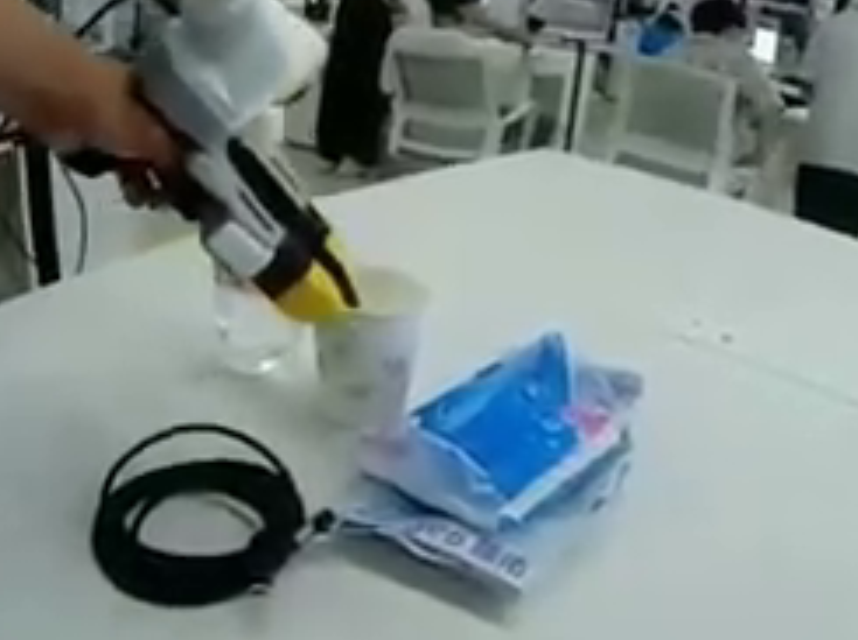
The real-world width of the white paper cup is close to 0.06 meters.
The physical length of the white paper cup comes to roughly 0.10 meters.
